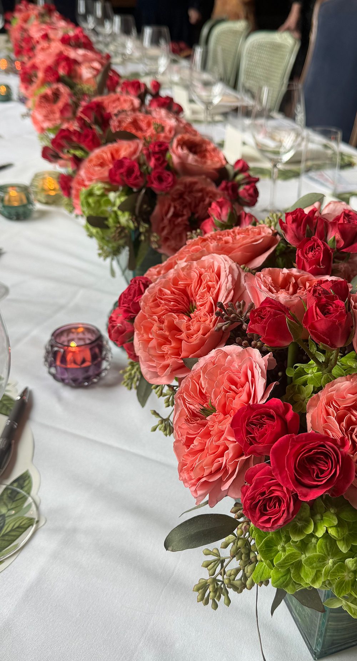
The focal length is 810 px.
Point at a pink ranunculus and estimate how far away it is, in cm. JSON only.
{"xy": [214, 419], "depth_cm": 56.0}
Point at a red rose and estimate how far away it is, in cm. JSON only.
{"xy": [263, 425], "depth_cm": 51.6}
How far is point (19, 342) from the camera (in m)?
0.965
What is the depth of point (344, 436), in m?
0.507
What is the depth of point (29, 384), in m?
0.878
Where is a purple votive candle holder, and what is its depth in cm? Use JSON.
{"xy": [77, 355], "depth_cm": 85.4}
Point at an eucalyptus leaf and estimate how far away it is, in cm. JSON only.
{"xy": [200, 531], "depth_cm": 57.0}
